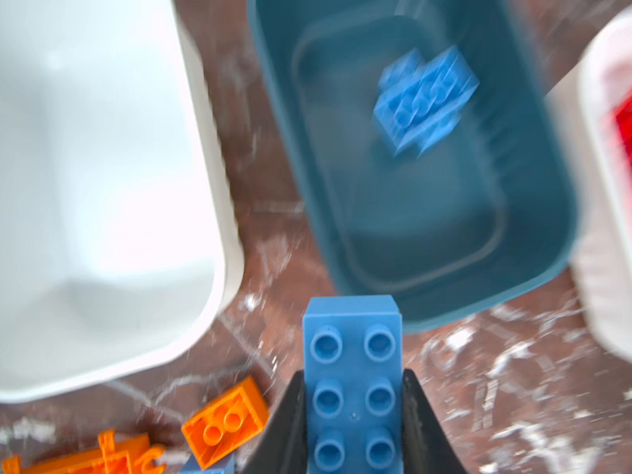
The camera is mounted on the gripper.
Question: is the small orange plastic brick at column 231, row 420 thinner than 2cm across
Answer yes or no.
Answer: No.

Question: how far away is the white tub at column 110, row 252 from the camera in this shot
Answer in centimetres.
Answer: 21.1cm.

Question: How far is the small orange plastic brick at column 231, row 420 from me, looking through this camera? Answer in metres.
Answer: 0.190m.

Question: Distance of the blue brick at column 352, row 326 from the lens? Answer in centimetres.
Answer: 8.2cm.

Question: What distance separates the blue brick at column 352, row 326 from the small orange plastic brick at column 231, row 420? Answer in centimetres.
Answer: 17.0cm.

